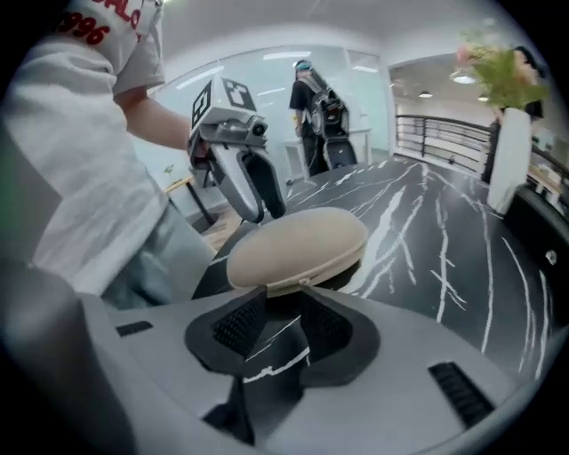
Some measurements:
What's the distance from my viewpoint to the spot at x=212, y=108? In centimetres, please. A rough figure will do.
10

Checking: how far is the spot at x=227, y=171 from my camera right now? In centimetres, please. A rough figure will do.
13

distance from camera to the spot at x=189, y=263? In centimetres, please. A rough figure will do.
18

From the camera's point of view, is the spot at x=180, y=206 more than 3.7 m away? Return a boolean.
False

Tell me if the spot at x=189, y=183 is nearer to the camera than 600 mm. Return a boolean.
False

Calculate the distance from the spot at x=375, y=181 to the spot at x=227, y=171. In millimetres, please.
321

